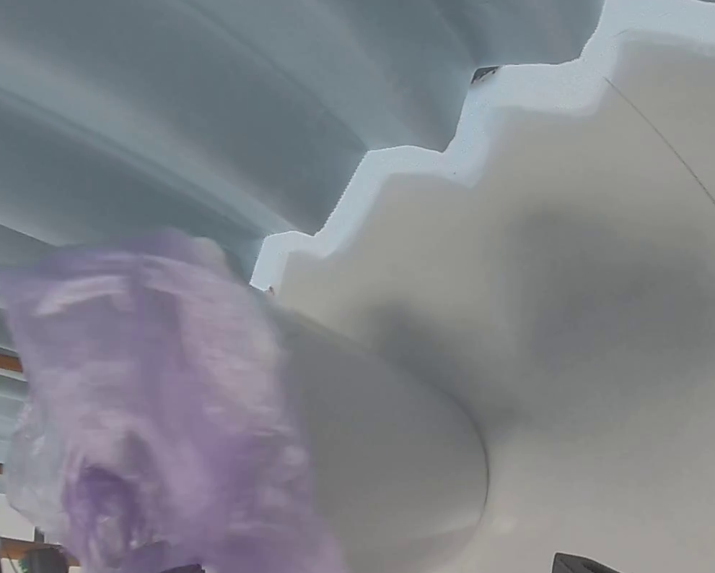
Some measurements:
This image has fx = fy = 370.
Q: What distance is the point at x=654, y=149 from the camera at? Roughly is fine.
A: Estimated at 27 centimetres.
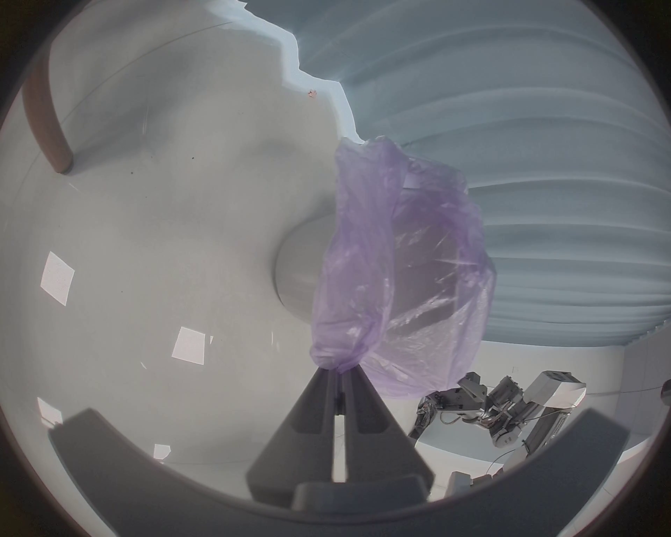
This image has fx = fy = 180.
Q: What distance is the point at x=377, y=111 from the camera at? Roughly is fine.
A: Estimated at 32 centimetres.
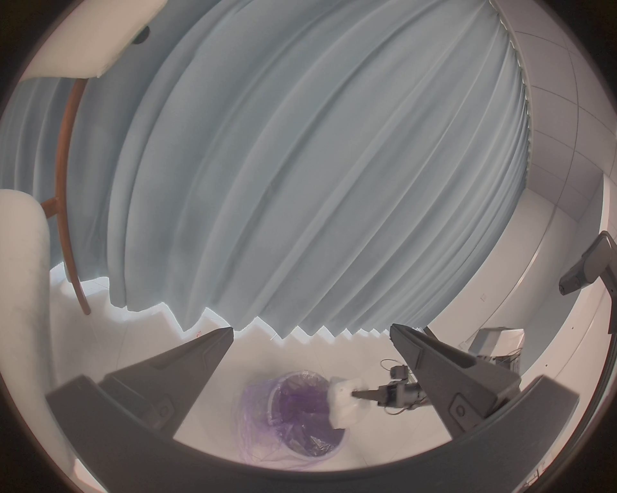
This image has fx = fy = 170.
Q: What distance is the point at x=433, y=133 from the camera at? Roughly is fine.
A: Estimated at 40 centimetres.
